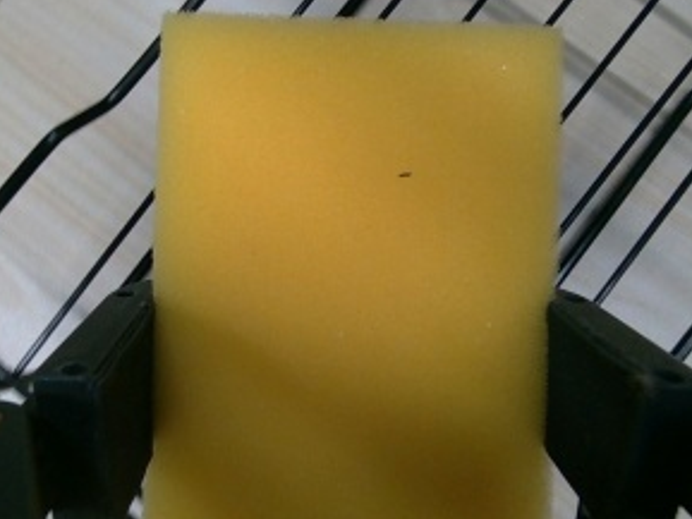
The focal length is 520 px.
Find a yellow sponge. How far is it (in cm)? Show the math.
Location: (357, 187)
Edges: (155, 286), (548, 296)
Size in the image = sqrt((548 - 155)**2 + (296 - 286)**2) = 393 px
Real size ~ 5.9 cm
Distance from the camera = focal length * real size / size in the image = 520 * 5.9 / 393 = 7.8 cm
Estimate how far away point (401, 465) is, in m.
0.076
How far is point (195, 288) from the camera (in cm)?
7.8
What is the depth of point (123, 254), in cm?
16.8
